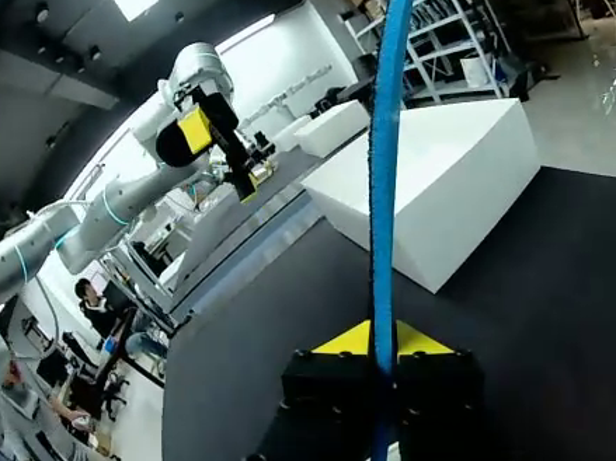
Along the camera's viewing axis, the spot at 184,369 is 691 mm out.
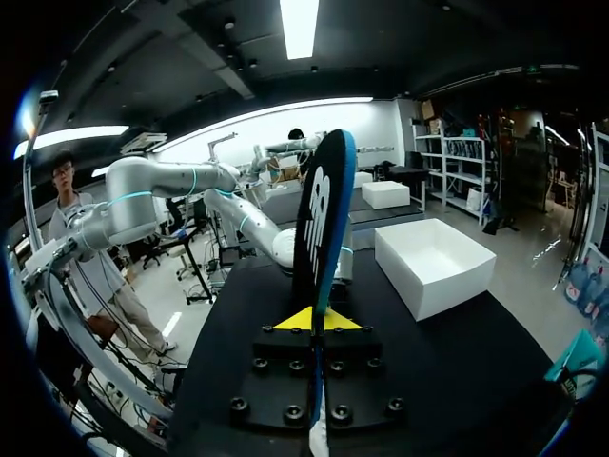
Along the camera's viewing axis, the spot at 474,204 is 2629 mm out.
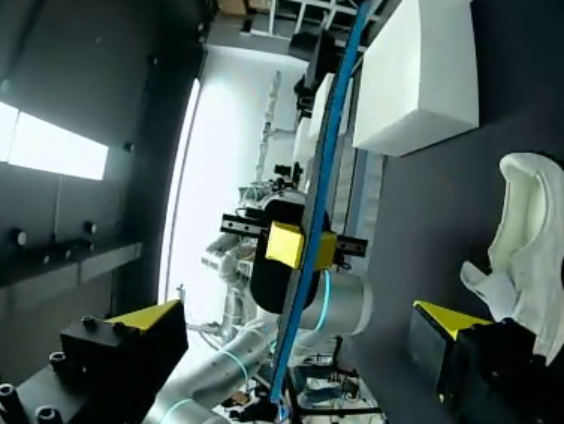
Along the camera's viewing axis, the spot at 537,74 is 325 mm out.
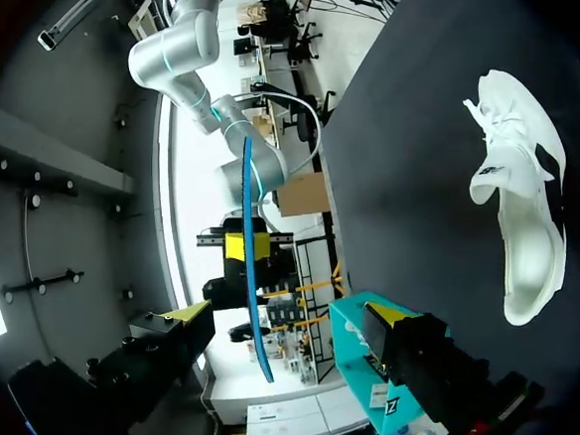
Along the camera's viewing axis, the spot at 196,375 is 2538 mm out.
